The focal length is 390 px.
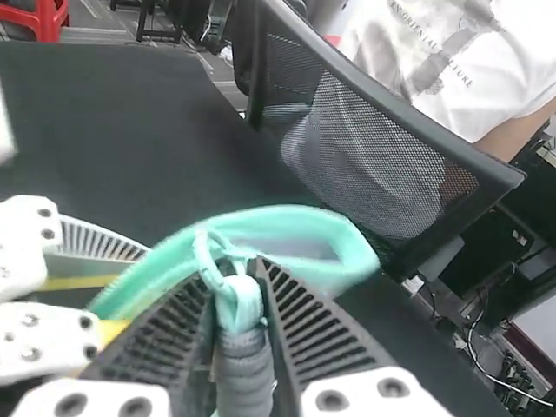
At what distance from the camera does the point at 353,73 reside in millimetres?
475

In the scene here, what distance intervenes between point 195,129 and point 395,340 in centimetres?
38.0

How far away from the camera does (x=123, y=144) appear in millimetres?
489

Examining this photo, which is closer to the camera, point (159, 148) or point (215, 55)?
point (159, 148)

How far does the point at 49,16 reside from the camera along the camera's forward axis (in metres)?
1.17

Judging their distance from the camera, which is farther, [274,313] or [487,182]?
[487,182]

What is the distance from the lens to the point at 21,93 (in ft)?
1.57

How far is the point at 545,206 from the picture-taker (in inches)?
40.94

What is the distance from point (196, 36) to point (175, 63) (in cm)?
140.8

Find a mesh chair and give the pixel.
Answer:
(382,166)

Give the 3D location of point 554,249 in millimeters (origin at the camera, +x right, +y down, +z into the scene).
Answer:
(772, 127, 1080)

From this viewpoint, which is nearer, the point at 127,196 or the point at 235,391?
the point at 235,391

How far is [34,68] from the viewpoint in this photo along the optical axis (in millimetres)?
518

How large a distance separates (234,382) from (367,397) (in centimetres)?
4.9

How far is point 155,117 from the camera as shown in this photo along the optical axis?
0.55 m

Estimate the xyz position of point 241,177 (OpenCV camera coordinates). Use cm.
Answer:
(-4.1, -3.5, 53.4)

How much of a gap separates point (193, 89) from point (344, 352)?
60.1cm

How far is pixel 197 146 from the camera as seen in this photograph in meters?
0.54
